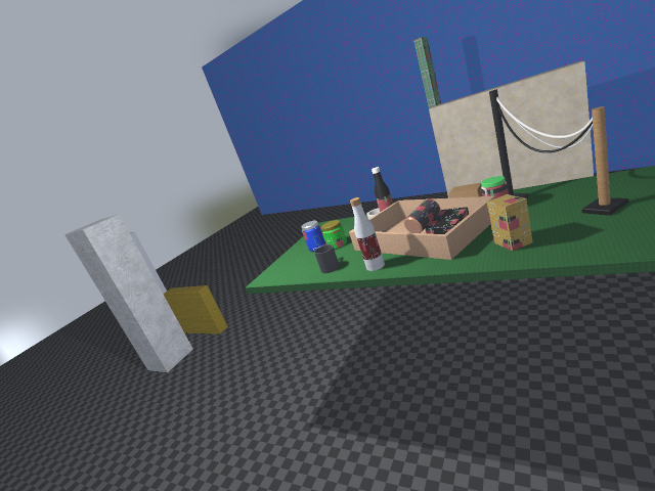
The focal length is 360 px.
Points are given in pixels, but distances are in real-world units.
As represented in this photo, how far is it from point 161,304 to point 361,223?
1.982 metres

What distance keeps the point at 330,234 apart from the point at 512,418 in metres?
0.992

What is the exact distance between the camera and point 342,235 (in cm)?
141.5

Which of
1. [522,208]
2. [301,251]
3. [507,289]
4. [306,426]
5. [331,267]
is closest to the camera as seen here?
[522,208]

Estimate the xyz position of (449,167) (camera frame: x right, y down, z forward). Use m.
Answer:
(0.894, -0.572, 2.659)

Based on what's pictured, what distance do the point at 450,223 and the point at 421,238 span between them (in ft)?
0.370

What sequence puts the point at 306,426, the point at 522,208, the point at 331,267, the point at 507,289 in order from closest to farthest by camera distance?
the point at 522,208
the point at 331,267
the point at 306,426
the point at 507,289

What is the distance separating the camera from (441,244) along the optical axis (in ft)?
3.431

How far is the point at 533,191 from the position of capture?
1.309 m

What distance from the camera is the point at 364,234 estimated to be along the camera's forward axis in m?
1.100

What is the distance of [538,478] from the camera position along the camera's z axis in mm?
1175

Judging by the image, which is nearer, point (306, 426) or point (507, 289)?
point (306, 426)

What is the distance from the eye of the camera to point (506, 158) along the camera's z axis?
1231mm

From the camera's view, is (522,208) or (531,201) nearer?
(522,208)

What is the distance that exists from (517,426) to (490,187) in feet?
2.943

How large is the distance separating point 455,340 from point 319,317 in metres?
0.977

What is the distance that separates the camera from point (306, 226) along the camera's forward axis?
144.8 cm

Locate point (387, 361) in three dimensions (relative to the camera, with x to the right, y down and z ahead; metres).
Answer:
(0.315, 0.611, 1.912)

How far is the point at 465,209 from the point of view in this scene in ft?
3.902

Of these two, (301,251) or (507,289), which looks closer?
(301,251)

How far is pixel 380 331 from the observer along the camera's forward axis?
7.118ft

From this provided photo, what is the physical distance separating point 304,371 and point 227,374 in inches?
21.57

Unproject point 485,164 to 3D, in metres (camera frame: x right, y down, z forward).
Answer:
(1.107, -0.569, 2.546)
